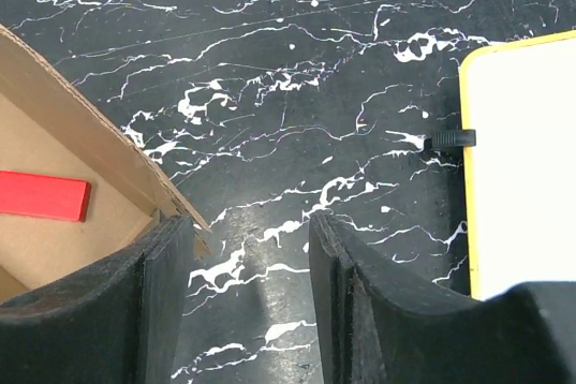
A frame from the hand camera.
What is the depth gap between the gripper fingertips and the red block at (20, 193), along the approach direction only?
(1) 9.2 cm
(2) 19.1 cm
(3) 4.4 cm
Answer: (1)
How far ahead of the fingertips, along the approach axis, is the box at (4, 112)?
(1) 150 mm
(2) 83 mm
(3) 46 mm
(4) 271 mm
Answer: (1)
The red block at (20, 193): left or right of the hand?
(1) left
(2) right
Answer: (1)
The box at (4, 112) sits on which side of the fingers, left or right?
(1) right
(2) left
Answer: (2)
